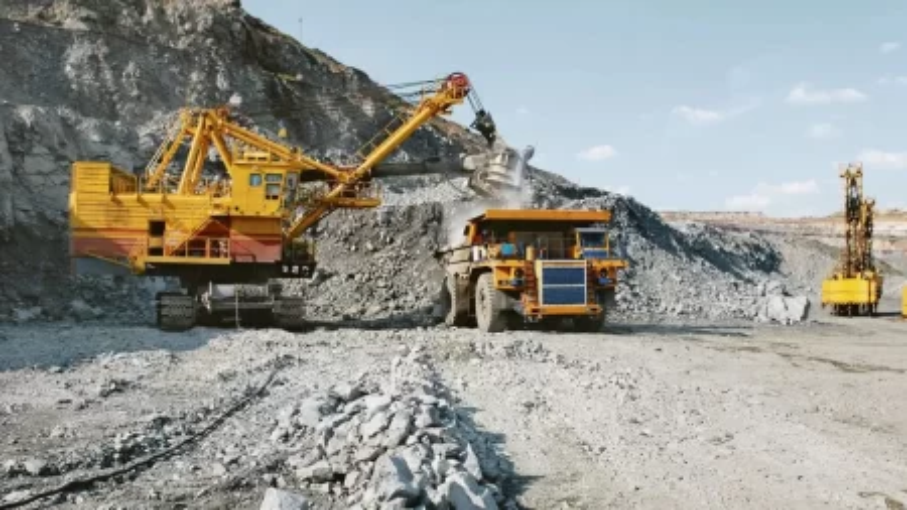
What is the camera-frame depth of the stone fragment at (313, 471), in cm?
638.3
